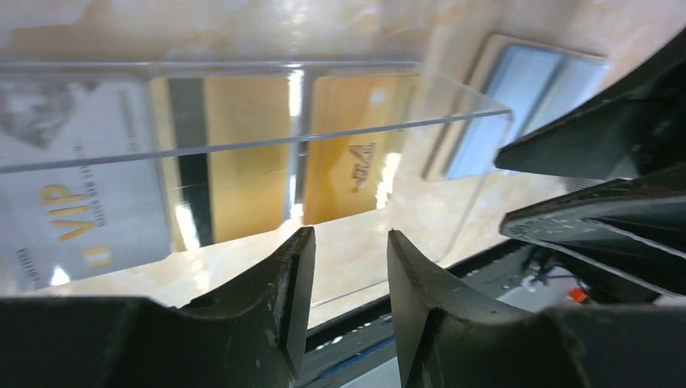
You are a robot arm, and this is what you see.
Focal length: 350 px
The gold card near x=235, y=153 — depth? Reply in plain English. In this image, the depth of the gold card near x=235, y=153 is roughly 6.5 inches.
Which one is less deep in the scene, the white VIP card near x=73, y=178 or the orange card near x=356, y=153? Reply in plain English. Between the white VIP card near x=73, y=178 and the orange card near x=356, y=153, the one closer to the camera is the white VIP card.
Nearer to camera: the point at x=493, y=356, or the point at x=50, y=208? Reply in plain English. The nearer to the camera, of the point at x=493, y=356 and the point at x=50, y=208, is the point at x=493, y=356.
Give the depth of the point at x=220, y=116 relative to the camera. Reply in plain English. The distance between the lens and the point at x=220, y=116 is 5.9 inches.
